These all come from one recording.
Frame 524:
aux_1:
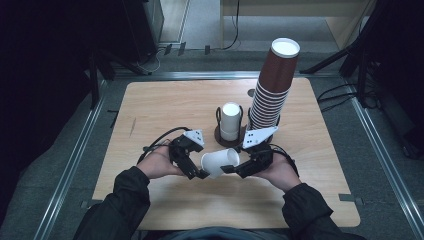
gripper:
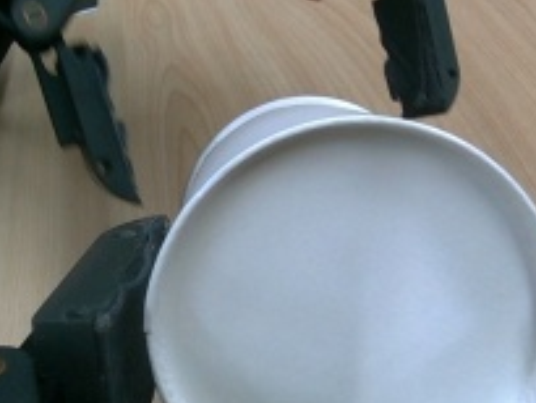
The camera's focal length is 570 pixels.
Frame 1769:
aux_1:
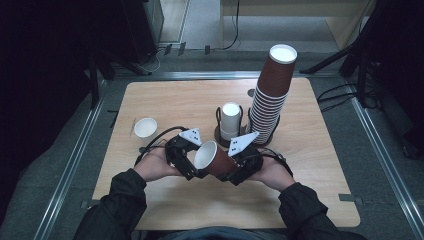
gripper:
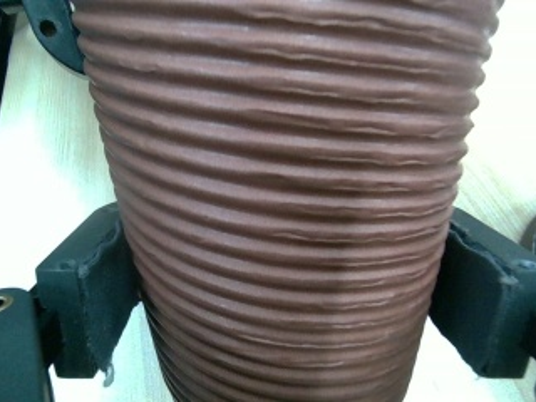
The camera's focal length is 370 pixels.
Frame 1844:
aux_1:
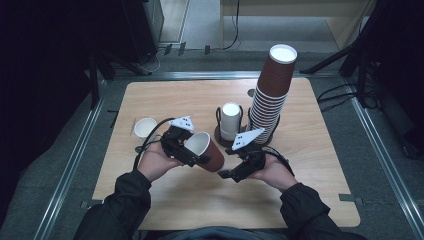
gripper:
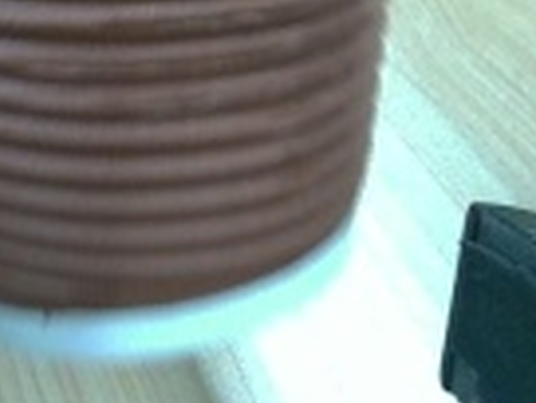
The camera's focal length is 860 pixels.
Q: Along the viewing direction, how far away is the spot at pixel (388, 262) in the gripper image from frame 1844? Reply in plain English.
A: About 0.198 metres.
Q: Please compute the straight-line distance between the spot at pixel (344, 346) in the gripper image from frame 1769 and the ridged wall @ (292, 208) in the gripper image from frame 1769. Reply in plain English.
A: It's about 0.028 metres.
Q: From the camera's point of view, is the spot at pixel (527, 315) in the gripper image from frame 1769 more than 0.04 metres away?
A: Yes.
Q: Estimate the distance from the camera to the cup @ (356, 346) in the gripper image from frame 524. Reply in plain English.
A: Roughly 0.078 metres.
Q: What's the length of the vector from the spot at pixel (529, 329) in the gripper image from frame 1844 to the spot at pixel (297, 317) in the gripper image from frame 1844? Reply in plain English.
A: Best guess: 0.101 metres.
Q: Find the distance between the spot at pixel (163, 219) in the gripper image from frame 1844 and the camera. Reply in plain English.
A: It's 0.104 metres away.
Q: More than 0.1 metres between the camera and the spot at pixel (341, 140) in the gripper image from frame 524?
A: No.
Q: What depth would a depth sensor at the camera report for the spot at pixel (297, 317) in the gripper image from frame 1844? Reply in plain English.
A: The camera is 0.190 metres from the spot at pixel (297, 317) in the gripper image from frame 1844.
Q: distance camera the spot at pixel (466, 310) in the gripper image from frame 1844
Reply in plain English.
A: Estimated at 0.102 metres.
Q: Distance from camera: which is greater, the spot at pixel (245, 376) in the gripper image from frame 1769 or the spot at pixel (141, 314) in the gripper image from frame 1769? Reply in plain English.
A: the spot at pixel (141, 314) in the gripper image from frame 1769
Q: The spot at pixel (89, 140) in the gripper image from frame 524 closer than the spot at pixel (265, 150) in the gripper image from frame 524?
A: No.
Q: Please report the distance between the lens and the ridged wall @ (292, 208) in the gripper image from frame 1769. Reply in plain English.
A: Roughly 0.053 metres from the viewpoint.
